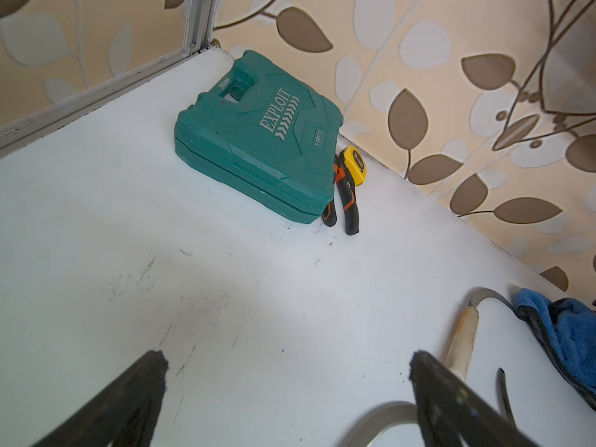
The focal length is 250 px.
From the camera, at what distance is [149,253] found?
222mm

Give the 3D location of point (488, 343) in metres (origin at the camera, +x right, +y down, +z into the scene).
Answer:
(0.289, 0.171, 0.390)

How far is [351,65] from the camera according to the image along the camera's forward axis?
46.5cm

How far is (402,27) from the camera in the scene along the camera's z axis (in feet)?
1.36

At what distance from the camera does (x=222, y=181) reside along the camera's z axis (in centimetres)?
29.5

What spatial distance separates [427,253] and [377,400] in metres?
0.26

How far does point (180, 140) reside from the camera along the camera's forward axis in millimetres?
268

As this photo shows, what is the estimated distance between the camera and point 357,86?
48.5 centimetres

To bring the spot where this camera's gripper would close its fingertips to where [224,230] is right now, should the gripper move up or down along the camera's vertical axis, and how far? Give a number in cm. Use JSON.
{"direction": "up", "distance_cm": 4.3}

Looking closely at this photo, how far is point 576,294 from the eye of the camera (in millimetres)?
679

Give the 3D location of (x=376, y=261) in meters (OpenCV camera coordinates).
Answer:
(0.111, 0.051, 0.362)

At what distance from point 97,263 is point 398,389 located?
31.3cm

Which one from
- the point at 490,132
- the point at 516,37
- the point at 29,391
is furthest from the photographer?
the point at 490,132

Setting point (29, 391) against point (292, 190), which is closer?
point (29, 391)

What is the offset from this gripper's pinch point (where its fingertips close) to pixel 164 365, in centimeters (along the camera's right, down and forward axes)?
(-4.9, 0.2, 0.1)

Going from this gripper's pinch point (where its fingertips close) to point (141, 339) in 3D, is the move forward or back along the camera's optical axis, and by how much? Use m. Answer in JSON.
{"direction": "forward", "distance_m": 0.092}

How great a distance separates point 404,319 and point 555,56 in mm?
447

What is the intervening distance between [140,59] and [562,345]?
2.760 ft

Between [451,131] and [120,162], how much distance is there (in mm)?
555

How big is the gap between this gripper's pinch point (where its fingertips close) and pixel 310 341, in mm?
168

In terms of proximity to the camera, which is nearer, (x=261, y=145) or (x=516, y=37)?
(x=261, y=145)

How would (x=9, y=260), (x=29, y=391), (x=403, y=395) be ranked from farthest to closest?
(x=403, y=395), (x=9, y=260), (x=29, y=391)

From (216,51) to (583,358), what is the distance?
832 mm

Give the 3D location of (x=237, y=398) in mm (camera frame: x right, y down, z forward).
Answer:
(-48, 130, 197)

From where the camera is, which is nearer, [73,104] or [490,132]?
[73,104]

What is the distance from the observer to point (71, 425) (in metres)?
0.06

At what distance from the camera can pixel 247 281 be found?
9.95 inches
